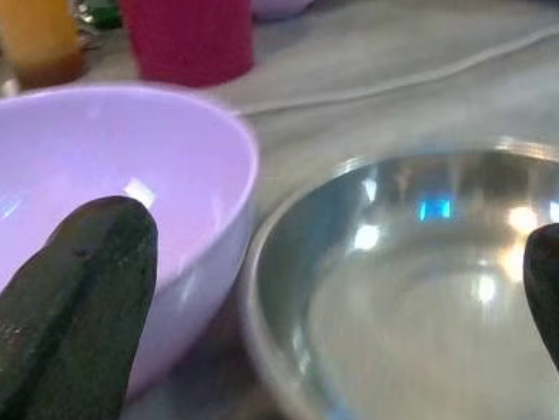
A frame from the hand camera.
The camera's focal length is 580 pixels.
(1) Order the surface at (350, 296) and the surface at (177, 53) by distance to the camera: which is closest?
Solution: The surface at (350, 296)
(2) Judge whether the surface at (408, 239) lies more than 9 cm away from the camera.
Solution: Yes
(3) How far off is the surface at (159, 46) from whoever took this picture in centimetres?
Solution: 38.3 cm
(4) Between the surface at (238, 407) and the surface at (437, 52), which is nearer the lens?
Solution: The surface at (238, 407)
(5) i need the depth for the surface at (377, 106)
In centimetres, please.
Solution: 35.4 cm
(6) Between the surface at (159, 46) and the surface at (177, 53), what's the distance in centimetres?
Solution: 1.3 cm
